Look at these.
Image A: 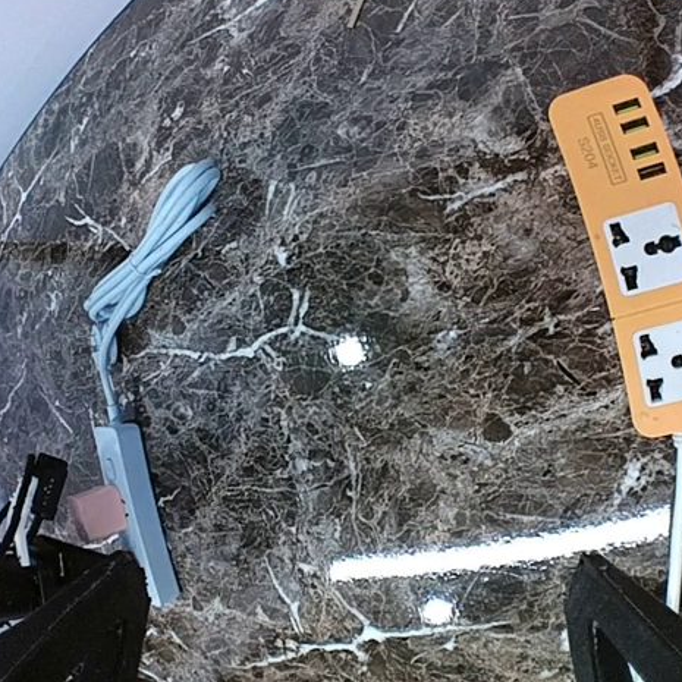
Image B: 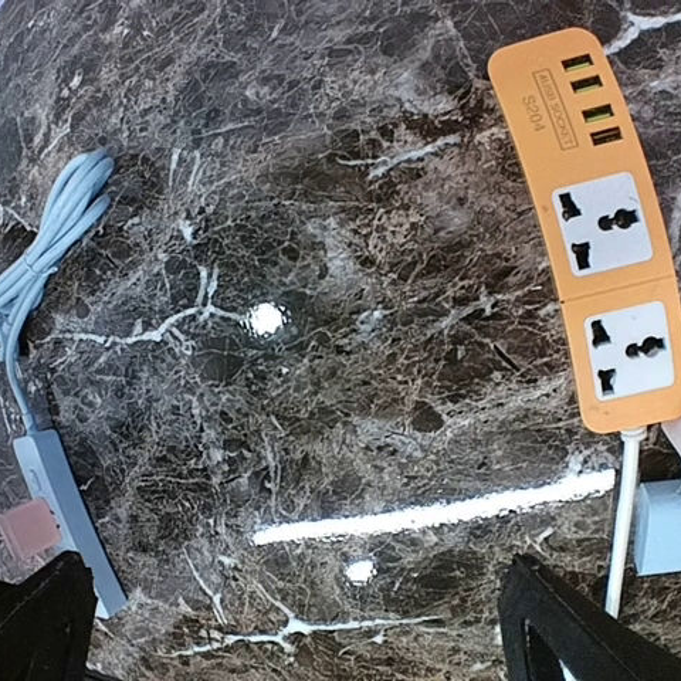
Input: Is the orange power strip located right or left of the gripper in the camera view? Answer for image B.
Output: Right
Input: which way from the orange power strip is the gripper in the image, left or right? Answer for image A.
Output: Left
